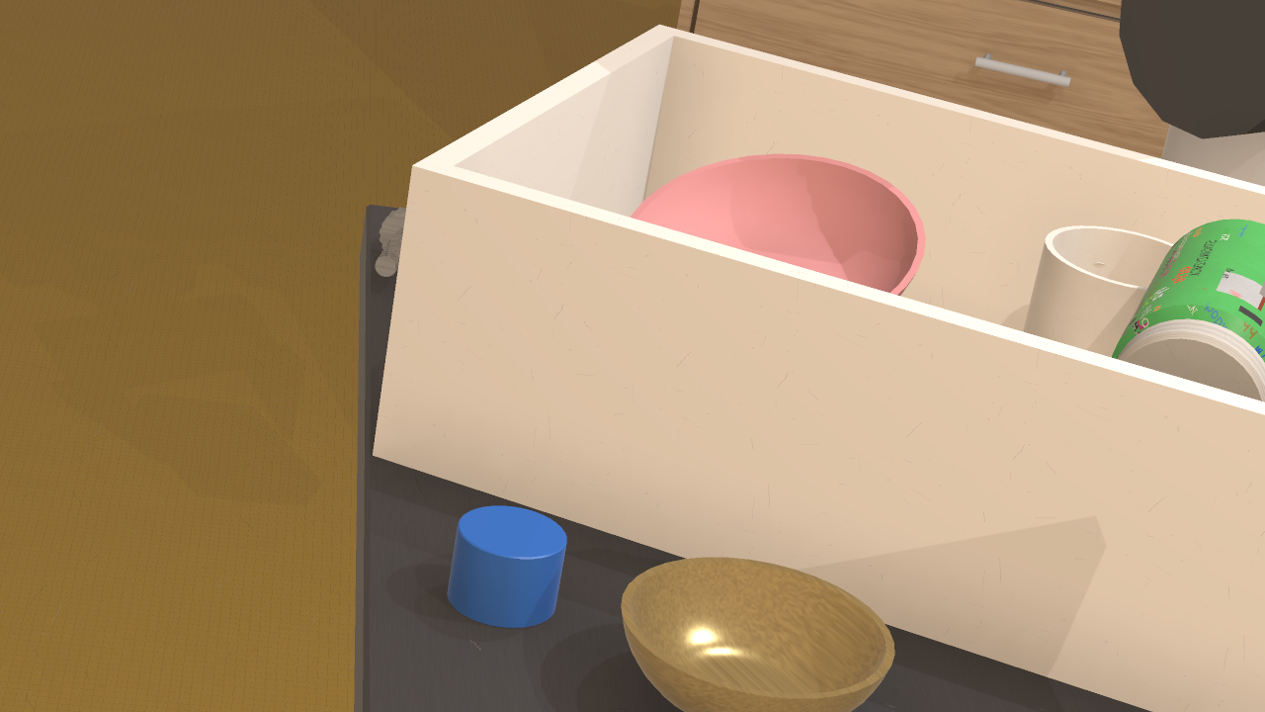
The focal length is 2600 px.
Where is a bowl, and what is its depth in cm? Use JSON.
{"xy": [753, 638], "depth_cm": 90.6}
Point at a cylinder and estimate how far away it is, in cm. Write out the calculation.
Location: (506, 567)
Edges: (453, 558), (560, 576)
Size in pixels = sqrt((560 - 453)^2 + (576 - 558)^2) = 109 px
Physical size: about 3.8 cm
Distance from the camera = focal length * physical size / size in pixels = 2600 * 3.8 / 109 = 90.6 cm
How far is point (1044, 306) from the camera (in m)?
1.045
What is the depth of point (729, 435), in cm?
94.8
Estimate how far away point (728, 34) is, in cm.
297.9
